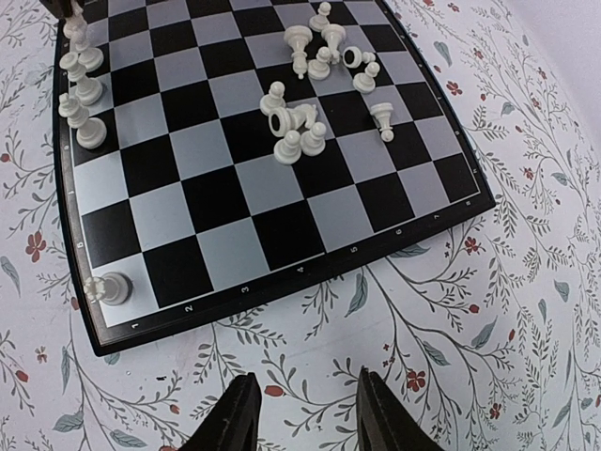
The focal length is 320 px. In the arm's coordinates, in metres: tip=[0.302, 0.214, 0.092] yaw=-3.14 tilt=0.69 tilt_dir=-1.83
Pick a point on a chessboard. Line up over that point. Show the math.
Chessboard: pixel (184, 206)
Where the gripper would land: (274, 347)
Error right in the image ≈ -0.051 m
Error up in the image ≈ 0.078 m
Image right, in the arm's axes = (cos(yaw), sin(yaw)) = (cos(-3.14), sin(-3.14)) = (-1.000, -0.002)
Image up, in the arm's axes = (-sin(yaw), cos(yaw)) = (0.002, -1.000)
Move = error right × image right + error up × image up = -0.051 × (-1.000, -0.002) + 0.078 × (0.002, -1.000) = (0.051, -0.078) m
New position = tip + move = (0.302, 0.214) + (0.051, -0.078) = (0.353, 0.136) m
Distance to move = √(0.051² + (-0.078)²) = 0.093 m
Lined up already (within 0.02 m)? 0.093 ≥ 0.02, so no
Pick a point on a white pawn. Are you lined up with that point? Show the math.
White pawn: pixel (363, 82)
Where the gripper would land: (274, 347)
Error right in the image ≈ 0.056 m
Error up in the image ≈ 0.166 m
Image right, in the arm's axes = (cos(yaw), sin(yaw)) = (cos(-3.14), sin(-3.14)) = (-1.000, -0.002)
Image up, in the arm's axes = (-sin(yaw), cos(yaw)) = (0.002, -1.000)
Move = error right × image right + error up × image up = 0.056 × (-1.000, -0.002) + 0.166 × (0.002, -1.000) = (-0.056, -0.166) m
New position = tip + move = (0.302, 0.214) + (-0.056, -0.166) = (0.246, 0.048) m
Distance to move = √((-0.056)² + (-0.166)²) = 0.175 m
Lined up (within 0.02 m)? 0.175 ≥ 0.02, so no
